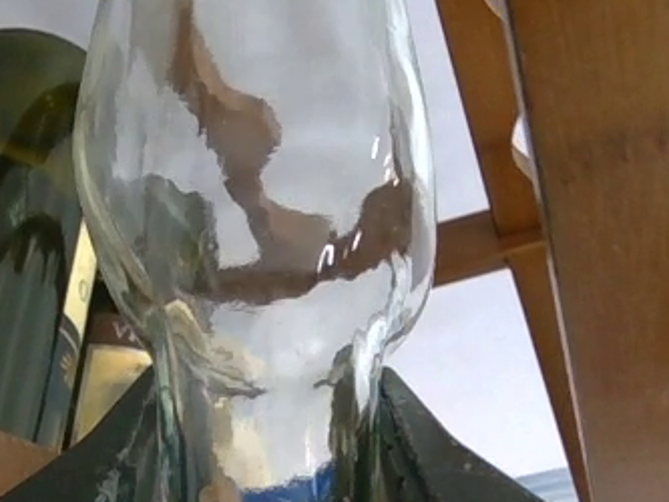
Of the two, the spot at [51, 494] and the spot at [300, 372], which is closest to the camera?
Checking the spot at [51, 494] against the spot at [300, 372], the one with less depth is the spot at [51, 494].
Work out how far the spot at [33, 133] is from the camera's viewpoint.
From the lens, the spot at [33, 133] is about 30.5 cm away.
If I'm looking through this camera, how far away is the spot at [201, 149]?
From the lens, the spot at [201, 149] is about 10.9 cm away.
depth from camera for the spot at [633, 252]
Measured from the camera, the spot at [633, 252] is 10.0 cm away.
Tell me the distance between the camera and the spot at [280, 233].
From the viewpoint of this photo, the spot at [280, 233] is 11.0 cm away.
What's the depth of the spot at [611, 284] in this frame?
The range from the camera to the spot at [611, 284] is 10.6 cm.
